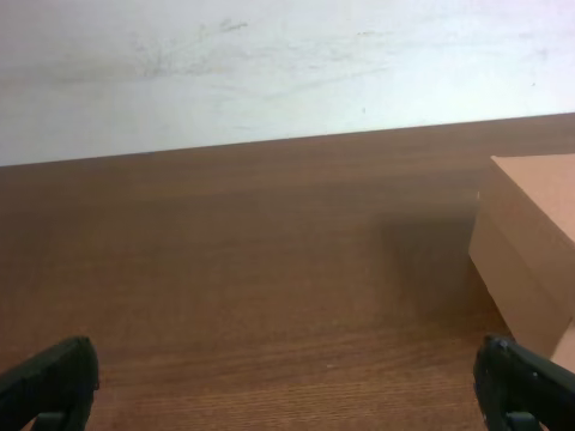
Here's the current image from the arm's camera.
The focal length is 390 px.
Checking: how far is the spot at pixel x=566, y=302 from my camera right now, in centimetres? 22.2 cm.
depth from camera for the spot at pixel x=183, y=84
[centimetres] 57.6 cm.
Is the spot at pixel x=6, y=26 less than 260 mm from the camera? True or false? False.
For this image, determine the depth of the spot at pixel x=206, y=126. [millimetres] 612 mm.
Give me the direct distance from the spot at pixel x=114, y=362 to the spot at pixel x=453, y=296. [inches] 10.9 in.
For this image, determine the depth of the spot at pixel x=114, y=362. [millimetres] 296 mm.
